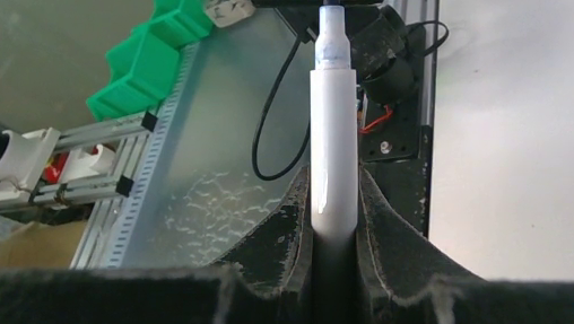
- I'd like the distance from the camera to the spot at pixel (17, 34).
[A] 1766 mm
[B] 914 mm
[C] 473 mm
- [A] 1766 mm
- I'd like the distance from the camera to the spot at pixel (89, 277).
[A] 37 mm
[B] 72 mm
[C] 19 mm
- [A] 37 mm
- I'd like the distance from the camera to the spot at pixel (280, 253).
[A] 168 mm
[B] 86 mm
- [B] 86 mm
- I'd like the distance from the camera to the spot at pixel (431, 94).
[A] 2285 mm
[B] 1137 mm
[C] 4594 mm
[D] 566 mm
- [D] 566 mm
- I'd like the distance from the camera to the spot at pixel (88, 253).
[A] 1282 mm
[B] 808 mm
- [B] 808 mm
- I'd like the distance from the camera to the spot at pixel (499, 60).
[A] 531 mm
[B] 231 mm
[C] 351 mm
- [A] 531 mm
